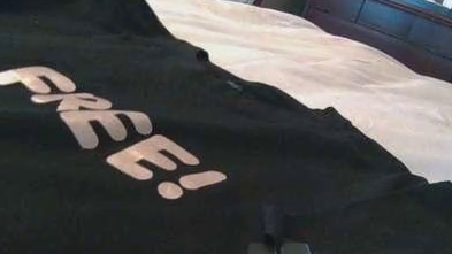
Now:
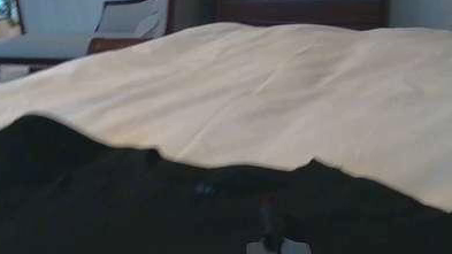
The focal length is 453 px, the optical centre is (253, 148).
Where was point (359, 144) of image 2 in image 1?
[375, 124]
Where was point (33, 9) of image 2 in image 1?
out of view
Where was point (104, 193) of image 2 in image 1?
[153, 57]
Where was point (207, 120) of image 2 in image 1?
[257, 59]
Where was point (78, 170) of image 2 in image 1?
[140, 37]
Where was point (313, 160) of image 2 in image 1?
[331, 109]
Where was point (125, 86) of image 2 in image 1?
[198, 17]
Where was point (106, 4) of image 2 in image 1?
out of view
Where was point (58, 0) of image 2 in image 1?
out of view
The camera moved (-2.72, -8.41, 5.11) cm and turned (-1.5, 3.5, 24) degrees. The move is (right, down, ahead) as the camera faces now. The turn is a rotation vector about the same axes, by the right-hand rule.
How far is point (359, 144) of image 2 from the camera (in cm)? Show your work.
Match in image 1: (375, 124)
Lens distortion: small
With the camera's turn undone = (375, 124) rotated by (1.5, -3.5, -24) degrees = (324, 71)
Parallax in y = 71 - 144 = -73 px
Pixels from centre = 71 - 148 = -77 px
Depth = (focal length · move down - pixels from centre · move ahead) / parallax = (453 · (-8.41) - (-77) · 5.11) / (-73) = (-3809.73 - (-393.47)) / (-73) = -3416.26 / (-73) = 46.8 cm
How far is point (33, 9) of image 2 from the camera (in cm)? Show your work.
Match in image 1: out of view, so can't triangulate
Depth by eye ≈ 409.7 cm
